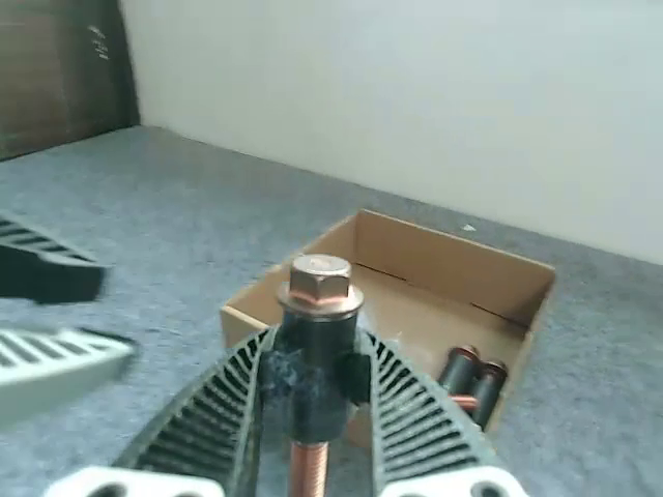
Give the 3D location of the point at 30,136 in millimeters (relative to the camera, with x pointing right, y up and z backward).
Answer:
(-417, 150, -624)

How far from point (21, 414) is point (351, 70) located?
0.466m

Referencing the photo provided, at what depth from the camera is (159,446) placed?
8.0cm

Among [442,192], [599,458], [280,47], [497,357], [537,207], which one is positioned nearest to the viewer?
[599,458]

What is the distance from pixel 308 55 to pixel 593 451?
44.9cm

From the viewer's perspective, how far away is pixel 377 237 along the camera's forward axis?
0.368m

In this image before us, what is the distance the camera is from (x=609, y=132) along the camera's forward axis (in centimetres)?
38.4

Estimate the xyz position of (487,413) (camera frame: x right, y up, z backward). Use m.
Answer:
(0.076, -0.087, -0.247)

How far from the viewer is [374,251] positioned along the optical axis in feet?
1.231

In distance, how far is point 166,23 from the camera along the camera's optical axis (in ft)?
2.013

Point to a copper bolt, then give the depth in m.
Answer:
(319,285), 0.103 m

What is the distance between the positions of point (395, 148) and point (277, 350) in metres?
0.417

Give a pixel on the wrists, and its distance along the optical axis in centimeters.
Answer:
(471, 378), 27.1 centimeters

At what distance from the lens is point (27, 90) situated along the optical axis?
601 millimetres

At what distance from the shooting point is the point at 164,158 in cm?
61.2

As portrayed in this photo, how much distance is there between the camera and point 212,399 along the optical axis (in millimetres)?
93

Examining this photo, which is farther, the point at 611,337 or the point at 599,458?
the point at 611,337

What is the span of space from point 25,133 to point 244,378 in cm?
67.8

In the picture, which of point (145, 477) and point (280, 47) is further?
point (280, 47)

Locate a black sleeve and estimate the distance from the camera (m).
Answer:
[312,386], 0.109 m
